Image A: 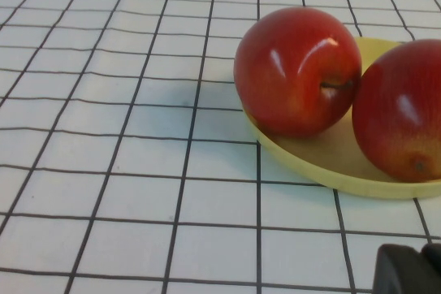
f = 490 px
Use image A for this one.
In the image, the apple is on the right.
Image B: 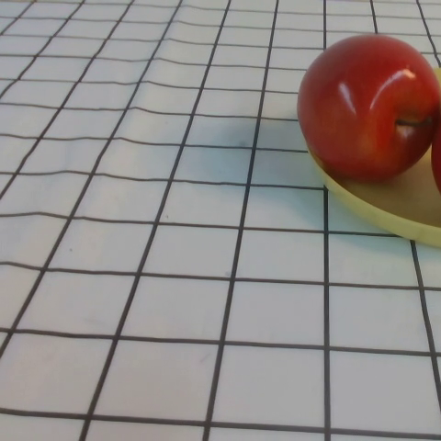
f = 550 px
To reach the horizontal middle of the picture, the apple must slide left.
